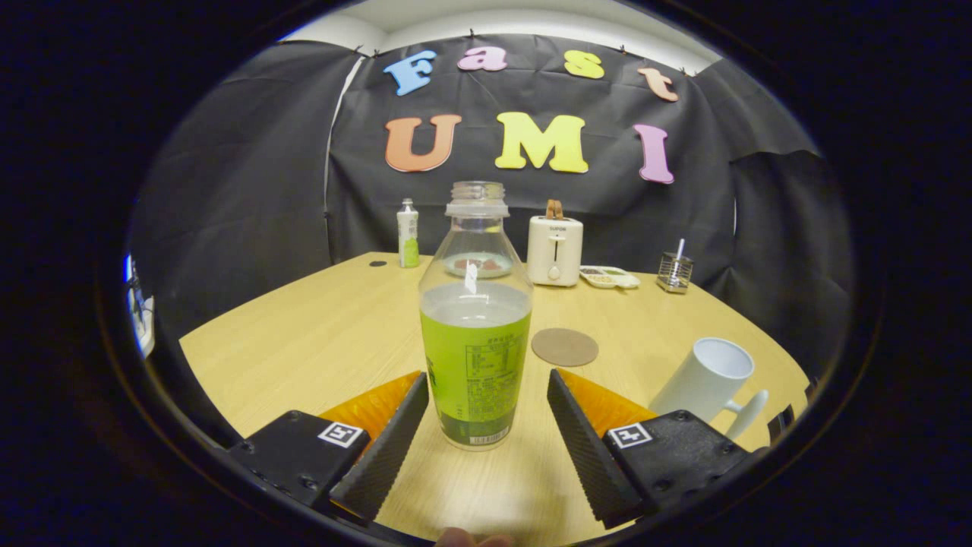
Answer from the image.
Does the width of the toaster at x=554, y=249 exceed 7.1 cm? yes
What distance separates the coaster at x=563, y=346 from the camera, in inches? 11.4
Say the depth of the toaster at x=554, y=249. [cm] 48.6
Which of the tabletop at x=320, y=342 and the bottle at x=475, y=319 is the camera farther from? tabletop
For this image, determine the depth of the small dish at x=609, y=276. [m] 0.560
